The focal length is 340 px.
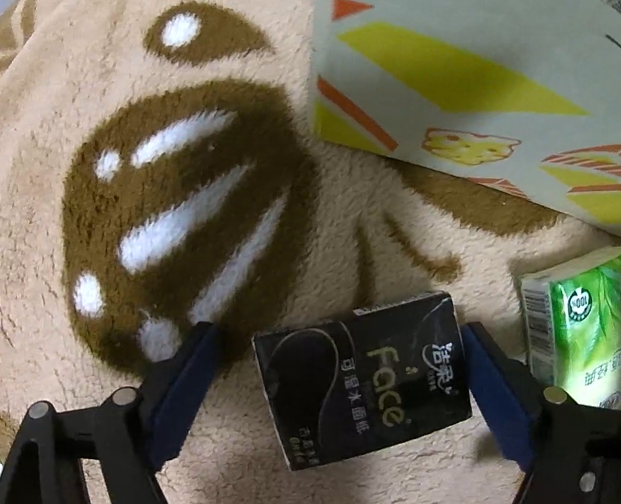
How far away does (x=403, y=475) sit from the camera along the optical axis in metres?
0.111

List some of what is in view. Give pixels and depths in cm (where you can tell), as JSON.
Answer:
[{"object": "plush tan rug", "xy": [43, 162]}, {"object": "smaller black tissue pack", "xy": [363, 381], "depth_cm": 9.4}]

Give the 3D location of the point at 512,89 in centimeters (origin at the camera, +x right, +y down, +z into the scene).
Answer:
(4.2, -3.4, 5.5)

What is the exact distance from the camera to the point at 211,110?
115 mm

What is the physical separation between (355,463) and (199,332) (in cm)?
7.7

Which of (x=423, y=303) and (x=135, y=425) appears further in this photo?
(x=423, y=303)

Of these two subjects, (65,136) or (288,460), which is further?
(65,136)

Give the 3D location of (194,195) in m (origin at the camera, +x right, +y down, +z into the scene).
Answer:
(-0.042, -0.020, 0.116)

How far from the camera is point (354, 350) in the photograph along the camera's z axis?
3.78 inches

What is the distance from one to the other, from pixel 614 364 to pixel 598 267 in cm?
4.2

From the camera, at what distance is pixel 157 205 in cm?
11.4

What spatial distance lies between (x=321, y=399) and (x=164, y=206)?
0.084 m

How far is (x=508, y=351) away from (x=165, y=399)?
0.409ft

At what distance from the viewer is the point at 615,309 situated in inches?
3.42

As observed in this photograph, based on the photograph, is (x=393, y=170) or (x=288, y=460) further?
(x=393, y=170)

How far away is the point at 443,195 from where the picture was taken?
12.2 cm

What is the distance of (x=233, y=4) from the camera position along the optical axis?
0.118 m

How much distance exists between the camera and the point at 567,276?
9.0cm
